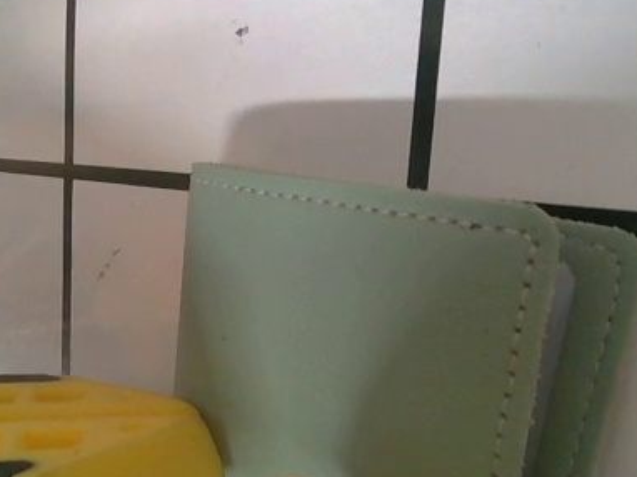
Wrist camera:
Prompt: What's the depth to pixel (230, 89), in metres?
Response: It's 0.139 metres away.

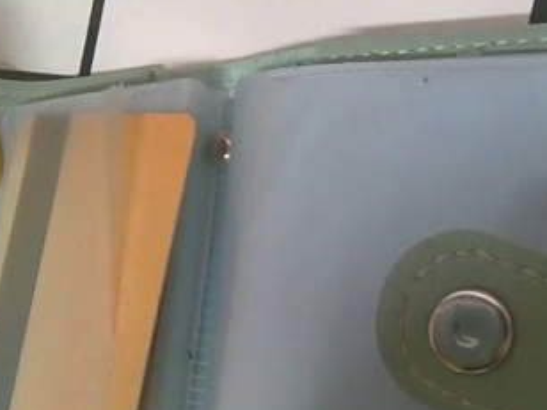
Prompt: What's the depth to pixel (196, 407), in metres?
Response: It's 0.122 metres away.

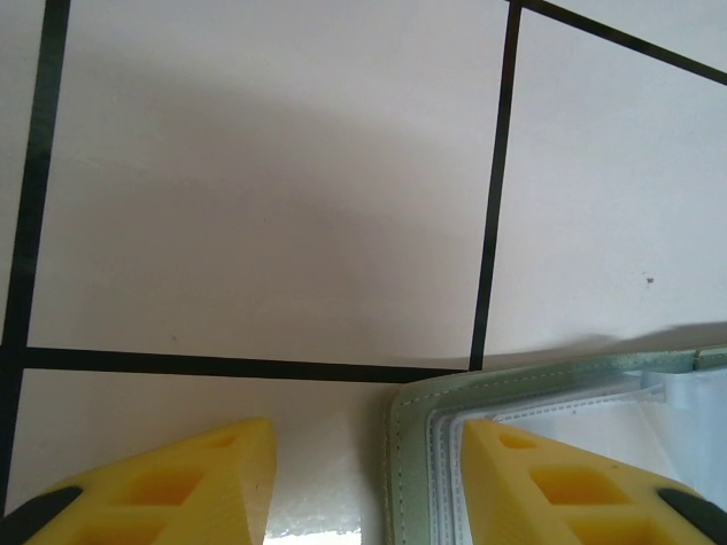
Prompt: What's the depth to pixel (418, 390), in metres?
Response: It's 0.106 metres away.

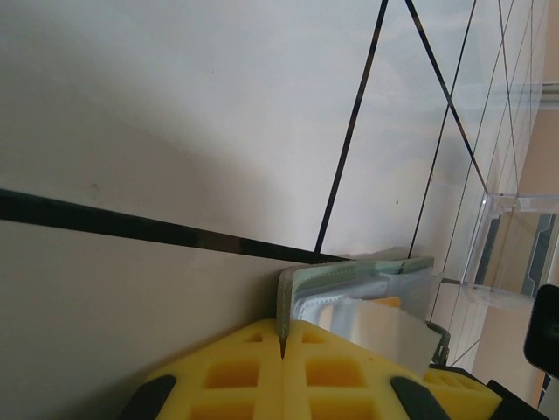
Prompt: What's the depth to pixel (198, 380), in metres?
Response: It's 0.063 metres away.

